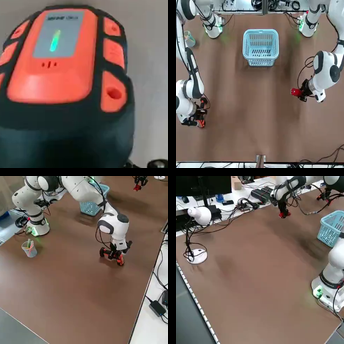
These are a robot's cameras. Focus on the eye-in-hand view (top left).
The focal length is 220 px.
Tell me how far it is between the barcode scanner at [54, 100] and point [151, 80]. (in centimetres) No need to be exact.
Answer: From the barcode scanner at [54, 100] to point [151, 80] it is 11 cm.
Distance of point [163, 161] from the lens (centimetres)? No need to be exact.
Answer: Point [163, 161] appears at a camera distance of 11 cm.
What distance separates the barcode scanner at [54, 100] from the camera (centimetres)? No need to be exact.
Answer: The barcode scanner at [54, 100] is at a depth of 8 cm.
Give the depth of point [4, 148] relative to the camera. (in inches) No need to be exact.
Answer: The distance from the camera to point [4, 148] is 3 in.
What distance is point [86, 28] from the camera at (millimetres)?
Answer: Point [86, 28] appears at a camera distance of 103 mm.
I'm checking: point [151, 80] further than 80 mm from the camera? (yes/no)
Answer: Yes
